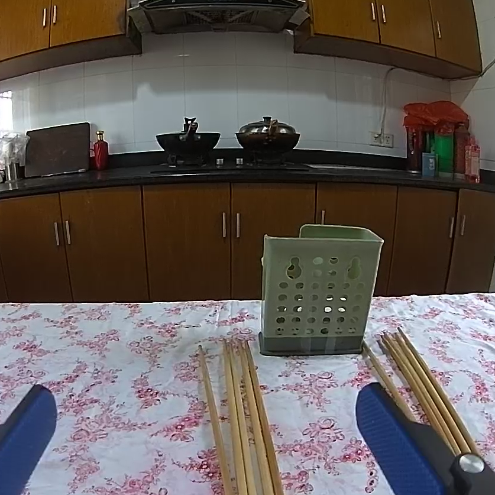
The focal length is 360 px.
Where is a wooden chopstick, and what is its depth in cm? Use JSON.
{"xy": [227, 368], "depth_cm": 39.6}
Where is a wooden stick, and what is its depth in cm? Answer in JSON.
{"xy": [251, 394], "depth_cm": 34.9}
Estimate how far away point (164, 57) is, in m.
1.78
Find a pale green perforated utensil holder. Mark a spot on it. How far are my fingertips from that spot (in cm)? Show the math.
Where the fingertips would meet: pixel (207, 383), depth ~ 13.1 cm
Pale green perforated utensil holder: pixel (320, 277), depth ~ 38.4 cm
Ahead = object depth - fingertip depth = 38.4 - 13.1 = 25.3 cm
Right of the fingertips ~ 12.3 cm
Down from the fingertips ~ -4.7 cm
Distance = sqrt(ahead**2 + right**2 + down**2) = sqrt(25.3**2 + 12.3**2 + (-4.7)**2) = 28.5 cm
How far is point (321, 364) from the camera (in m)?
0.40
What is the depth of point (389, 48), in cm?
145.1
